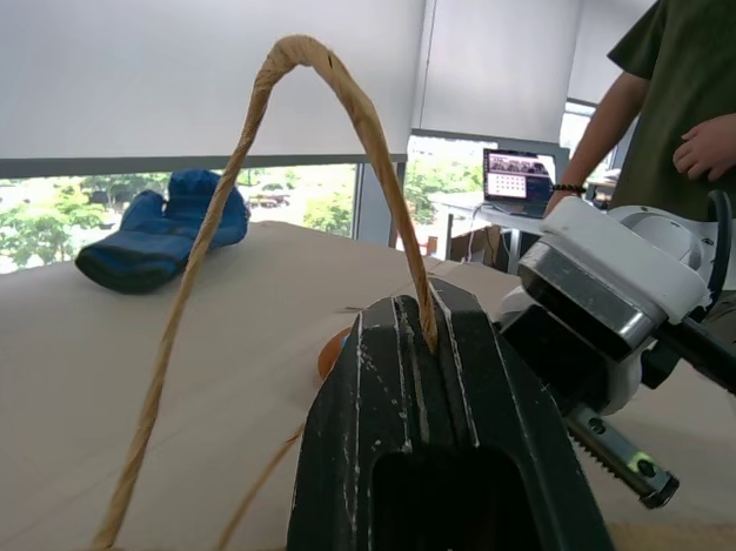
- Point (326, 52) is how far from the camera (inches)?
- 2.6 in
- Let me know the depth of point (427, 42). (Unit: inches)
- 64.2 in
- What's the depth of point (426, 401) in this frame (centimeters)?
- 6.3 cm
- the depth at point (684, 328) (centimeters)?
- 14.2 cm
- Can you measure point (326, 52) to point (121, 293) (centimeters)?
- 54.5 cm
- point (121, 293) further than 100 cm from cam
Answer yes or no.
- no
